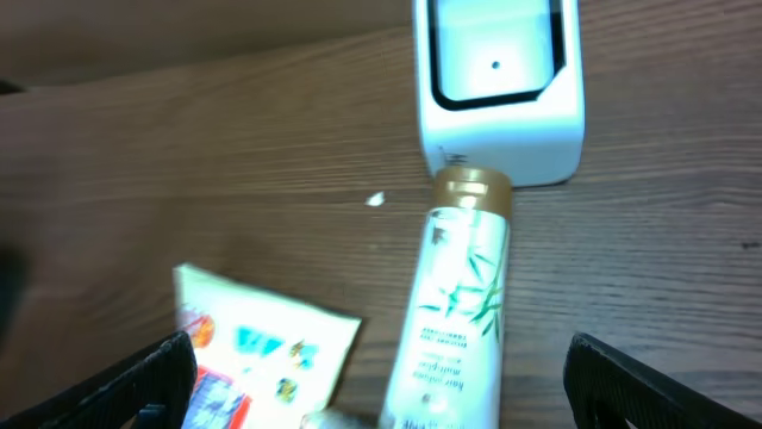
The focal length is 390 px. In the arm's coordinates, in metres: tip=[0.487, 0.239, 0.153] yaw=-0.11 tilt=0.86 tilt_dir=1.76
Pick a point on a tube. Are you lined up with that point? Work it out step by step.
Tube: pixel (458, 297)
Spot straight below the gripper: (452, 363)
Gap right in the image ≈ 0.006 m
Gap up in the image ≈ 0.033 m
Image right, in the arm's axes = (cos(yaw), sin(yaw)) = (cos(-0.11), sin(-0.11)) = (0.994, -0.110)
Image up, in the arm's axes = (-sin(yaw), cos(yaw)) = (0.110, 0.994)
Move = gap right × image right + gap up × image up = 0.006 × (0.994, -0.110) + 0.033 × (0.110, 0.994) = (0.010, 0.032) m
Target = tip + move = (0.487, 0.239) + (0.010, 0.032) = (0.497, 0.271) m
Length of the move = √(0.010² + 0.032²) = 0.034 m
Lined up (within 0.02 m)? 0.034 ≥ 0.02, so no
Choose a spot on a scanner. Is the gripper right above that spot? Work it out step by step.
Scanner: pixel (500, 82)
Spot straight below the gripper: (452, 363)
Gap right in the image ≈ 0.041 m
Gap up in the image ≈ 0.145 m
Image right, in the arm's axes = (cos(yaw), sin(yaw)) = (cos(-0.11), sin(-0.11)) = (0.994, -0.110)
Image up, in the arm's axes = (-sin(yaw), cos(yaw)) = (0.110, 0.994)
Move = gap right × image right + gap up × image up = 0.041 × (0.994, -0.110) + 0.145 × (0.110, 0.994) = (0.057, 0.140) m
Target = tip + move = (0.487, 0.239) + (0.057, 0.140) = (0.544, 0.379) m
Length of the move = √(0.057² + 0.140²) = 0.151 m
Lined up (within 0.02 m)? 0.151 ≥ 0.02, so no
